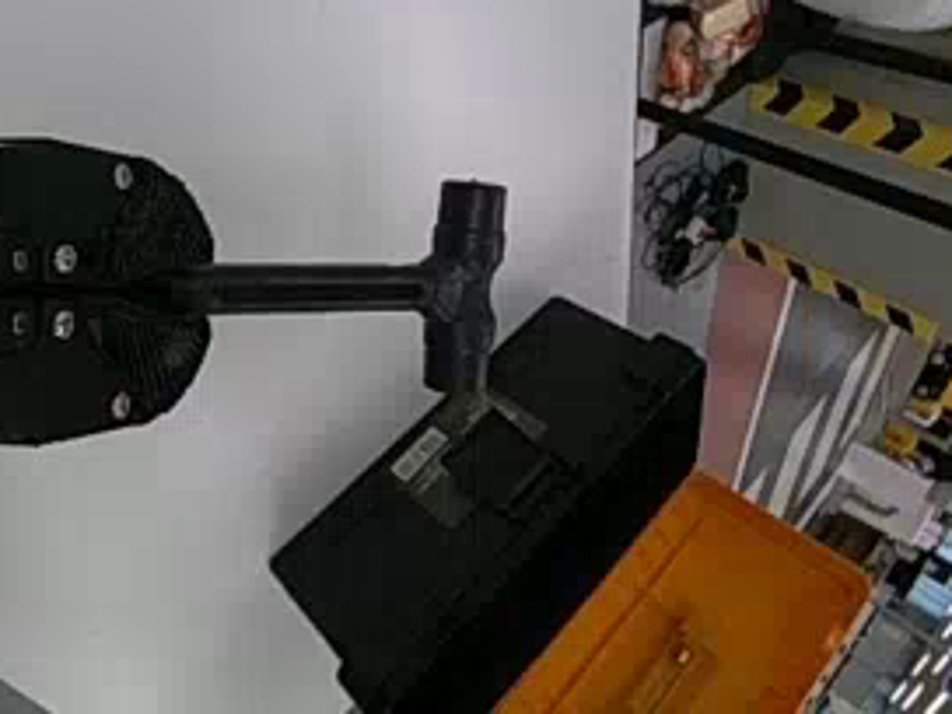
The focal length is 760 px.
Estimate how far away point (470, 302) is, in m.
0.236
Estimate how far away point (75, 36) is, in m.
0.311
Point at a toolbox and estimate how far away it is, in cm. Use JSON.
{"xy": [442, 568], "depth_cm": 51.8}
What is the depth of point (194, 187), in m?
0.382
